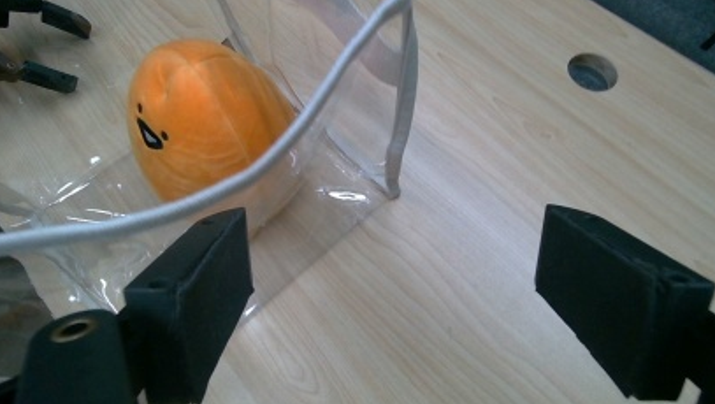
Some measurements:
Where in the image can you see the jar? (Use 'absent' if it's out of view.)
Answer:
absent
